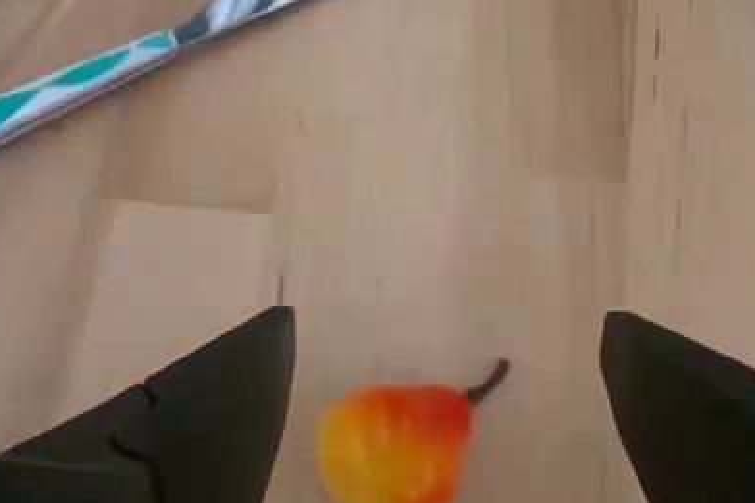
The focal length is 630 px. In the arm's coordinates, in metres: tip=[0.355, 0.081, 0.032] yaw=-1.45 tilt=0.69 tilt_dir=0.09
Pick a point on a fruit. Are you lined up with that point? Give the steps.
Fruit: pixel (395, 430)
Spot straight below the gripper: (438, 363)
Error right in the picture ~ -0.011 m
Error up in the picture ~ -0.016 m
Picture right, in the arm's axes = (cos(yaw), sin(yaw)) = (cos(-1.45), sin(-1.45)) = (0.121, -0.993)
Picture up, in the arm's axes = (-sin(yaw), cos(yaw)) = (0.993, 0.121)
Move = error right * picture right + error up * picture up = -0.011 * (0.121, -0.993) + (-0.016) * (0.993, 0.121) = (-0.017, 0.009) m
New position = tip + move = (0.355, 0.081) + (-0.017, 0.009) = (0.338, 0.090) m
Length of the move = sqrt((-0.017)**2 + 0.009**2) = 0.019 m
Lined up (within 0.02 m)? 0.019 < 0.02, so yes
